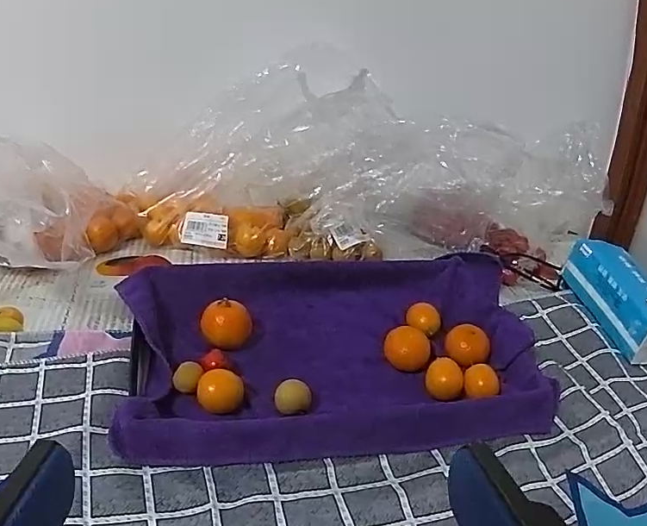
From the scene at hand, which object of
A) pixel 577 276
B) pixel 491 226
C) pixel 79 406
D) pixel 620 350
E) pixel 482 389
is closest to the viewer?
pixel 79 406

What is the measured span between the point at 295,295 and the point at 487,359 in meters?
0.20

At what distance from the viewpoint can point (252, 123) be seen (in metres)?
0.58

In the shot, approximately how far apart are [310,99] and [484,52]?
273 millimetres

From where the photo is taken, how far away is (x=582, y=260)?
1.858 feet

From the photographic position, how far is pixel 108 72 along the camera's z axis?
0.56 metres

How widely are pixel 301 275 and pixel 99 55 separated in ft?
1.16

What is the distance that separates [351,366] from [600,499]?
23.8 cm

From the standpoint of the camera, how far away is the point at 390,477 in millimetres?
355

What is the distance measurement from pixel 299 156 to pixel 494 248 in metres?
0.26

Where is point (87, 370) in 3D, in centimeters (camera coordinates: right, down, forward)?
(-19.4, 8.7, 40.0)

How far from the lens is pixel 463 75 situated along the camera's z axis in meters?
0.66

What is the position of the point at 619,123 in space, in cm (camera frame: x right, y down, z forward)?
(48.3, -23.0, 74.2)

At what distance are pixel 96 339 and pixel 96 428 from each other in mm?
112

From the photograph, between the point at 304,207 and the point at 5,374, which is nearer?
the point at 5,374

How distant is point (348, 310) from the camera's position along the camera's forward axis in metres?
0.52

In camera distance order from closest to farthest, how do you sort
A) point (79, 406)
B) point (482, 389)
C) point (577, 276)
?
point (79, 406), point (482, 389), point (577, 276)

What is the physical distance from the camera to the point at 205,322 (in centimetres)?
43.4

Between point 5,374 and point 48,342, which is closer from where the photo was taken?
point 5,374

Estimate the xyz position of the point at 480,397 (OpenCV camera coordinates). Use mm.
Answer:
(129, 106, 409)

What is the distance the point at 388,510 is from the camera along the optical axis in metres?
0.33

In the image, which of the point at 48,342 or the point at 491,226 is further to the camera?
the point at 491,226

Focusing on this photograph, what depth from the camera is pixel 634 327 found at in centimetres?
48.3
